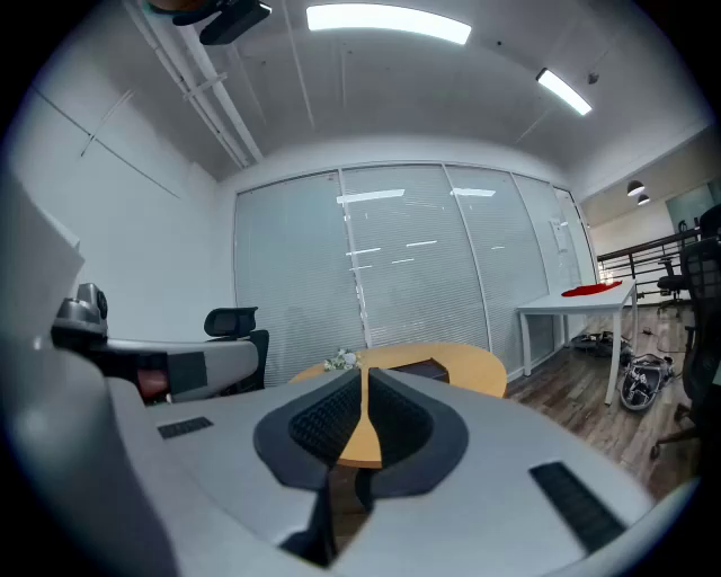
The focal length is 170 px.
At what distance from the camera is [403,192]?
1.439 m

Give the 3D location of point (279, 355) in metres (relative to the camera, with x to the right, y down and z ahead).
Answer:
(-0.663, 0.539, 1.223)

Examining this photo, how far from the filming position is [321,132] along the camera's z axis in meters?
1.501

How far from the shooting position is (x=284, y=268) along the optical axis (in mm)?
1307

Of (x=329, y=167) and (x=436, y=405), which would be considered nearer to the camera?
(x=436, y=405)

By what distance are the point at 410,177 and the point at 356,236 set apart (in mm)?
837

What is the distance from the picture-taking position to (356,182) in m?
1.429

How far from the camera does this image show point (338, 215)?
1.380 m

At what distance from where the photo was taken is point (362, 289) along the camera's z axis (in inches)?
51.85

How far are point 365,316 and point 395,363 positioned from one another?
0.530 metres

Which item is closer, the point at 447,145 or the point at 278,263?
the point at 278,263

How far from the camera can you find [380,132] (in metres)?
1.542

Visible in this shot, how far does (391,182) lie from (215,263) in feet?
5.901

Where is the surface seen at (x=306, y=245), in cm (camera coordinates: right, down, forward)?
(-46.4, -34.9, 133.8)

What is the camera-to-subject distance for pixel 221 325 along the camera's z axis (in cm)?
73.0

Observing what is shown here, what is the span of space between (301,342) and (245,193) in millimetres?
1532
